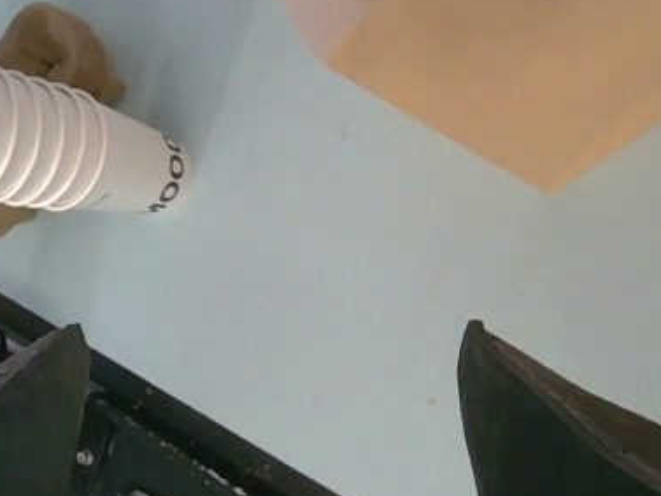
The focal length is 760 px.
Compared with the surface at (398, 135), the surface at (186, 99) is farther from the lens by 10 cm.
From the surface at (186, 99) to the surface at (267, 281) it is 18 cm.
The range offset of the surface at (120, 258) beyond the surface at (274, 339) is 9 cm.
The surface at (267, 281) is at a depth of 57 cm.
The surface at (37, 35) has a depth from the camera of 64 cm.
The camera sees the surface at (497, 489) at a depth of 12 cm.
